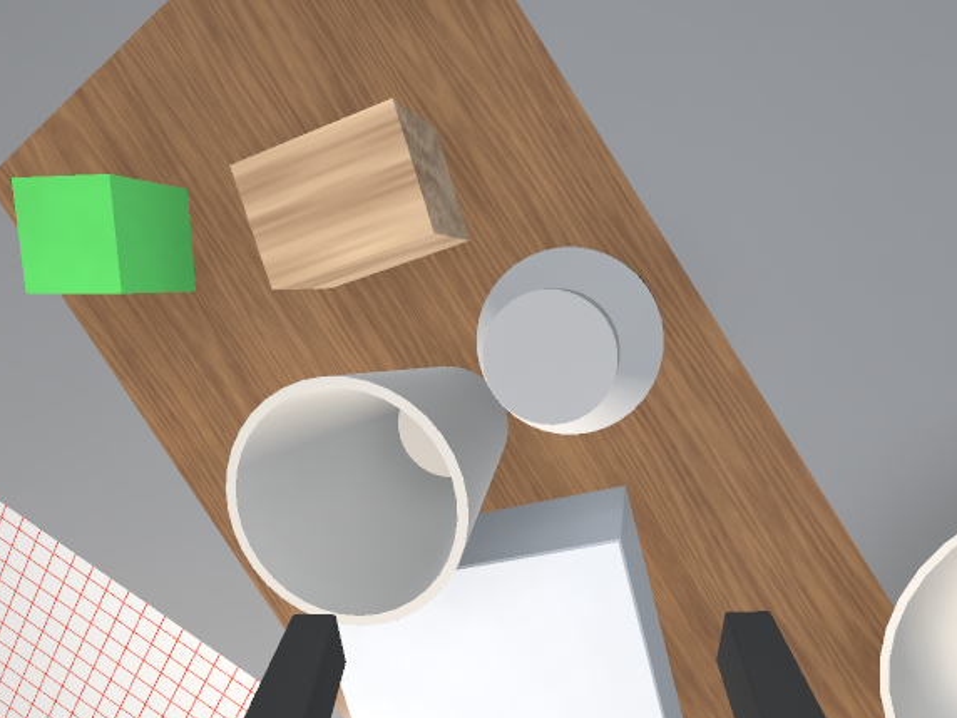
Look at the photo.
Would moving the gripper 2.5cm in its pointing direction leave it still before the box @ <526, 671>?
Yes.

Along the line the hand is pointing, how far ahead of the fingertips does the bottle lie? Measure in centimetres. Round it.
4

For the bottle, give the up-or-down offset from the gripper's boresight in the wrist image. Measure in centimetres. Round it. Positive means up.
5

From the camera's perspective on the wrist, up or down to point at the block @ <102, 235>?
up

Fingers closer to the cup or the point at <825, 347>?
cup

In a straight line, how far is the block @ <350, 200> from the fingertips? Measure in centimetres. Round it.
16

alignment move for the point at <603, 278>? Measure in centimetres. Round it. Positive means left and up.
(-2, 5)

